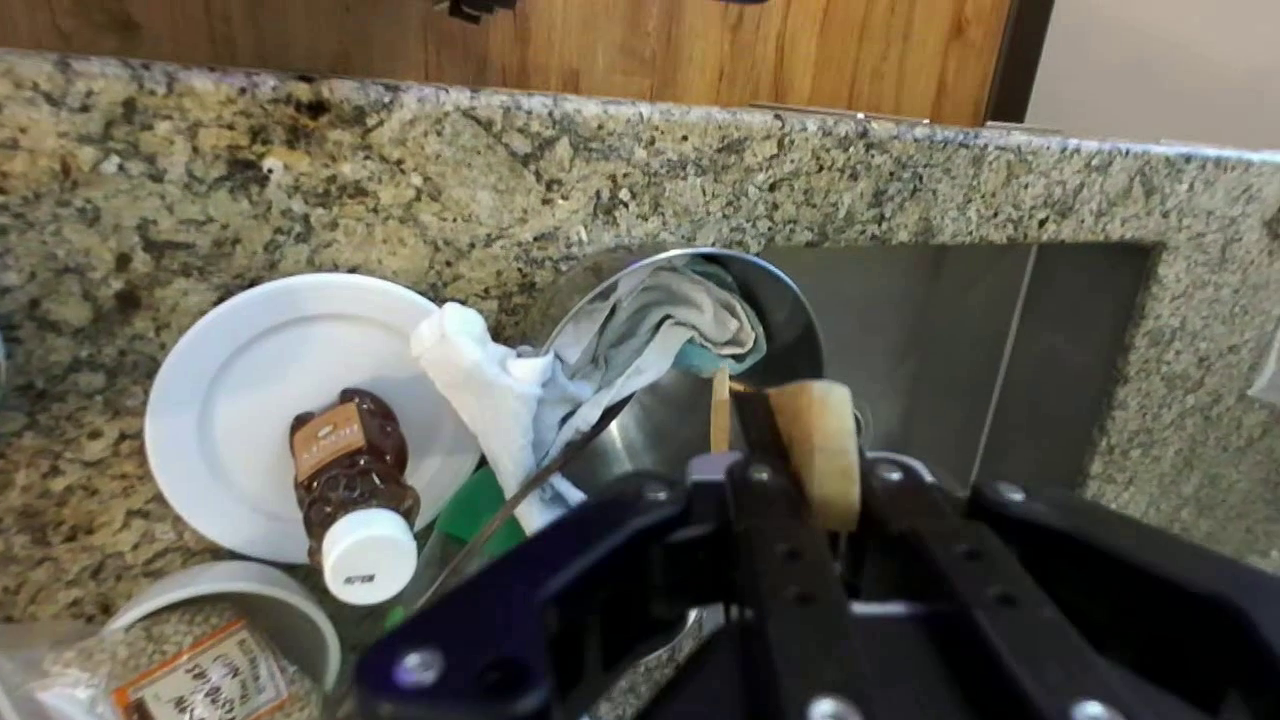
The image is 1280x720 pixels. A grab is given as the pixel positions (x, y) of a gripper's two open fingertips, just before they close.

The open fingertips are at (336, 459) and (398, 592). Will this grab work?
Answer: Yes

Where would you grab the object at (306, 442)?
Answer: [[280, 576], [432, 485]]

